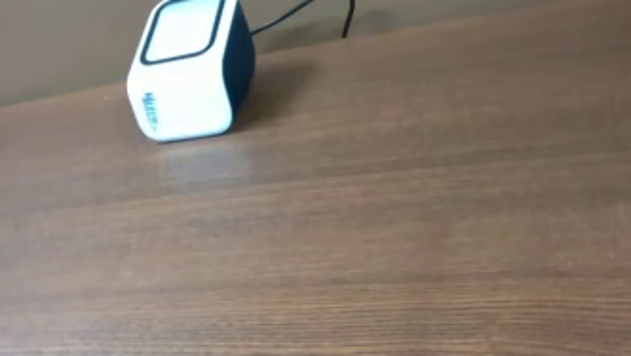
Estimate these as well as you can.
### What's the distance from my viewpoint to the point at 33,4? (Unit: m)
~0.663 metres.

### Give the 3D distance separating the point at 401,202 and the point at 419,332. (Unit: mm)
~101 millimetres.

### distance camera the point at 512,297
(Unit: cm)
~29.5 centimetres.

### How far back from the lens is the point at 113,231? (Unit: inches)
~17.3 inches.

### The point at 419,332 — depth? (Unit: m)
~0.294 metres.

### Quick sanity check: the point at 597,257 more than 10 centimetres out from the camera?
Yes.

